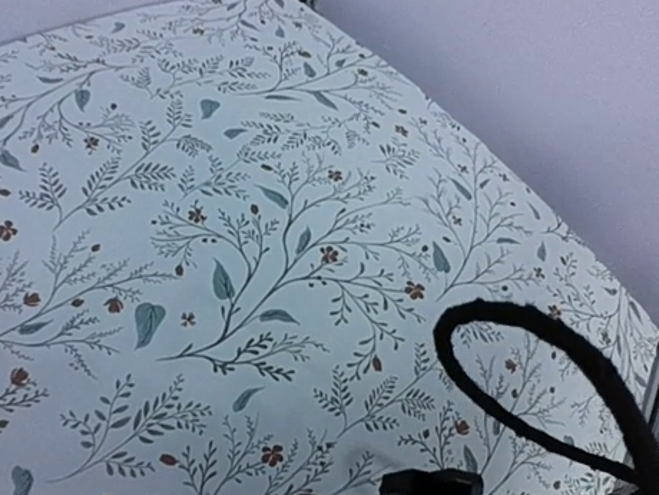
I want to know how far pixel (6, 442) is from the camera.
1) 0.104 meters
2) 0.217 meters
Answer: 2
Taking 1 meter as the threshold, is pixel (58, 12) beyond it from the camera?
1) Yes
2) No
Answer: 2
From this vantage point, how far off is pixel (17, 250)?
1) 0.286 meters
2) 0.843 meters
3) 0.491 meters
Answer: 1
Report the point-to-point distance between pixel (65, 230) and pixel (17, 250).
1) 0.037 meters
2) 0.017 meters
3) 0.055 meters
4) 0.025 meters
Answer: 1
